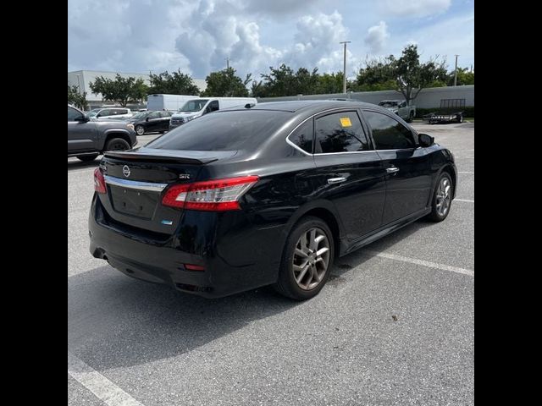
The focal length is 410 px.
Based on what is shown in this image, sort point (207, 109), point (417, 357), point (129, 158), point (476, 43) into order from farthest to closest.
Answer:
point (207, 109)
point (129, 158)
point (417, 357)
point (476, 43)

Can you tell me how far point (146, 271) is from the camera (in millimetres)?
2979

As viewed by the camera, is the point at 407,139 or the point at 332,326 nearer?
the point at 332,326

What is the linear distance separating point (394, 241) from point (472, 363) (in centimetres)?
236

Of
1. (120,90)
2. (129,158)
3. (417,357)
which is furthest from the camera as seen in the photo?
(120,90)

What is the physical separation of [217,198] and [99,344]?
4.36ft

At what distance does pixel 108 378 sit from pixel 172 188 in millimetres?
1246

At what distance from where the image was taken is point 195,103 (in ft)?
81.5

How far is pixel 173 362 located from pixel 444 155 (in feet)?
14.0

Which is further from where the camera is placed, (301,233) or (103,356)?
(301,233)

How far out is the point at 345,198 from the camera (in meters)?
3.59

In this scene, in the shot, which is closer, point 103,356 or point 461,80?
point 103,356

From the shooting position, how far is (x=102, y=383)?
2451 mm

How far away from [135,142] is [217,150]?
10.0 metres

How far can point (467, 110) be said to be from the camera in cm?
3616

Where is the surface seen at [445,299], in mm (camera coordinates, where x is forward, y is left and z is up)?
(3379, -1430, -797)

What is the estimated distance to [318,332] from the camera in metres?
2.93

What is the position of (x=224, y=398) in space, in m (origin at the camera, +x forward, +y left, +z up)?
(2.30, 0.26, -1.10)

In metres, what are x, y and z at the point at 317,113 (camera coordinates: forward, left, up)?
(3.66, -0.41, 0.80)

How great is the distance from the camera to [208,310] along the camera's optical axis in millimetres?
3303

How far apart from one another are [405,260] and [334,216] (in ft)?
3.98

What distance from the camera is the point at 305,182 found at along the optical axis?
10.5ft

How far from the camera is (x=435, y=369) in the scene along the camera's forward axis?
2.50 metres
